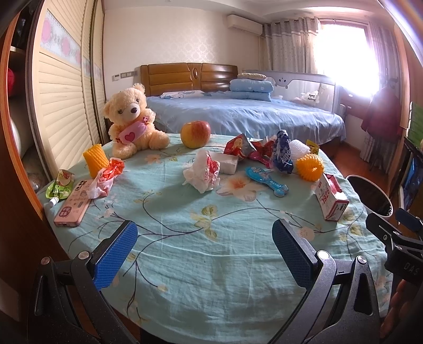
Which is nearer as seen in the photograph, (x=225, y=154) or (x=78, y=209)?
(x=78, y=209)

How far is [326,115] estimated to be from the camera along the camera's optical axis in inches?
44.29

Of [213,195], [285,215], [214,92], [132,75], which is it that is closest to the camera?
[285,215]

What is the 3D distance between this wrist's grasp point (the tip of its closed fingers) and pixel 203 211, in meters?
0.13

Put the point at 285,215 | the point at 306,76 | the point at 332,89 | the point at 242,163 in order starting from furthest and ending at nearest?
the point at 306,76 > the point at 332,89 > the point at 242,163 > the point at 285,215

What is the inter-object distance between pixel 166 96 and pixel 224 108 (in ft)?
5.08

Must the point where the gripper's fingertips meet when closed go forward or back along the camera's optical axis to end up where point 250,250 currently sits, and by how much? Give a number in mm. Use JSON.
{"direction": "forward", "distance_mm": 60}

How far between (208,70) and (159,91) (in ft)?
3.13

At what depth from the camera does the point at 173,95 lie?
205.1 centimetres

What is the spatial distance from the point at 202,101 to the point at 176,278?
1.51 meters

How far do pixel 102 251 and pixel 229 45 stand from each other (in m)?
3.44

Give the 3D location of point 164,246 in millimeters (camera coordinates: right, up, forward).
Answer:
(-53, -98, 200)

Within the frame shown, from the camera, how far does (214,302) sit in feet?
0.44

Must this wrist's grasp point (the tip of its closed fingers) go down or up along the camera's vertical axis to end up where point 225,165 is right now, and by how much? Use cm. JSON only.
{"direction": "up", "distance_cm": 5.4}

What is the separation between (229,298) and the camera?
138 millimetres

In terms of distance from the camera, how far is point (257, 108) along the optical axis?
2.643ft

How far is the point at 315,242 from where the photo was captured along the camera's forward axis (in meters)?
0.18

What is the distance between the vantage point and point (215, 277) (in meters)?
0.16

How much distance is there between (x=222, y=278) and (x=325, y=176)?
257 millimetres

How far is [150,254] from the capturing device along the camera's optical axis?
18.7 centimetres

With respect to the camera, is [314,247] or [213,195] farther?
[213,195]

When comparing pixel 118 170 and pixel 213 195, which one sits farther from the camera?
pixel 118 170

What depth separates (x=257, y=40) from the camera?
251.3cm

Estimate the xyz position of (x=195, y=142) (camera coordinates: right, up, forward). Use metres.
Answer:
(-0.024, 0.091, 0.471)

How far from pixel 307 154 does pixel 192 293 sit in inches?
14.96

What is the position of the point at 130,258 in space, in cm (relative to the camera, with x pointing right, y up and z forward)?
(-9.6, -11.1, 17.9)

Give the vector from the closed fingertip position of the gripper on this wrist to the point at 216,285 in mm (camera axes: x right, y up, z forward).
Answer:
(15, -91, 22)
